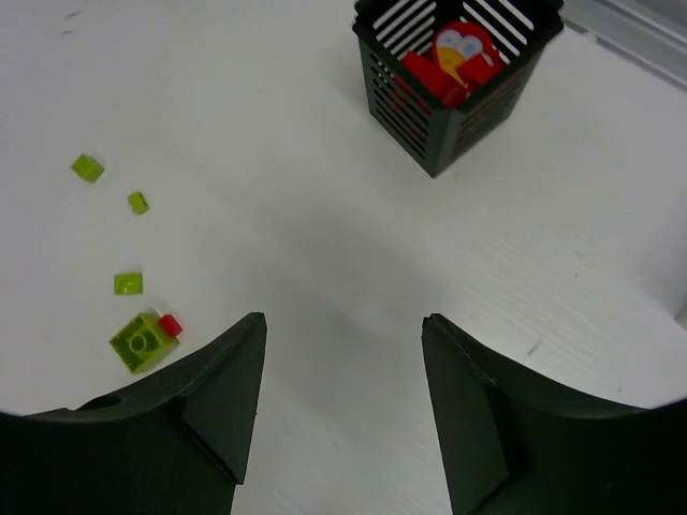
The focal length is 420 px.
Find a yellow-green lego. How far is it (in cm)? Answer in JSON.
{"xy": [142, 343], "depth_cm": 30.7}
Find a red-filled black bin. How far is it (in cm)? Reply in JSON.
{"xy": [435, 133], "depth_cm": 24.5}
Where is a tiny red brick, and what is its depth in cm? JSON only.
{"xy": [167, 322], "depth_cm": 31.6}
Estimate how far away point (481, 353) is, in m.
0.105
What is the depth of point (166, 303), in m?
0.325
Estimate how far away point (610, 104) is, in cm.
30.6
